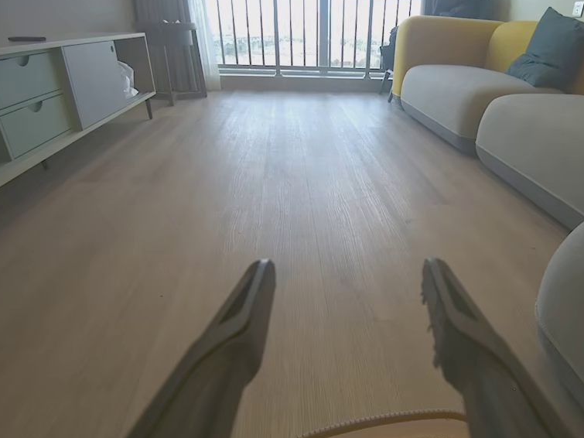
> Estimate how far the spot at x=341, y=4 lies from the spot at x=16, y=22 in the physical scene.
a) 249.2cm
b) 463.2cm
a
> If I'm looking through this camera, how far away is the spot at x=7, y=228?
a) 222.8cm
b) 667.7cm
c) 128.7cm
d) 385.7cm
c
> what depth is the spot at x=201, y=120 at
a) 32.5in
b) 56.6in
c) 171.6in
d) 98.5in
d
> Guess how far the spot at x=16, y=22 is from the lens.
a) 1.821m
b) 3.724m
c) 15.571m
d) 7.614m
a
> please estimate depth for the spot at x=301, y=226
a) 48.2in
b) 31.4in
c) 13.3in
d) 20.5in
a
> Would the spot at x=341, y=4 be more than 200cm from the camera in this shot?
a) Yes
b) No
a
